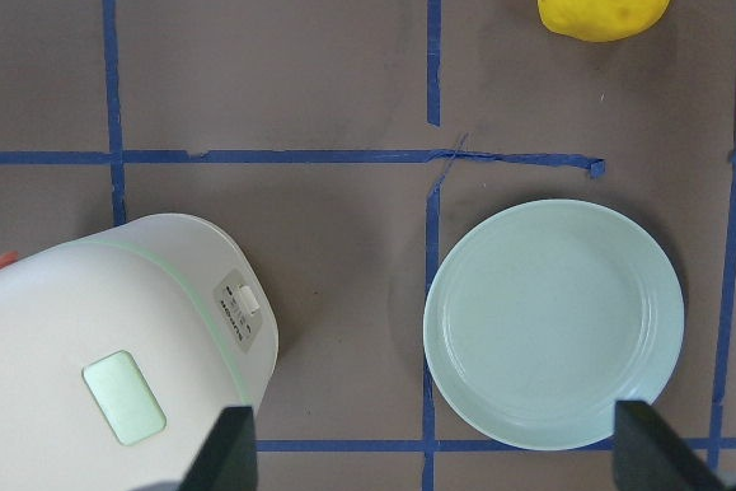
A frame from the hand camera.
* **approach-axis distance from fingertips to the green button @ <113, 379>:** 12.1cm
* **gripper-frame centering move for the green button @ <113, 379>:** 14.4cm to the left, 3.8cm down
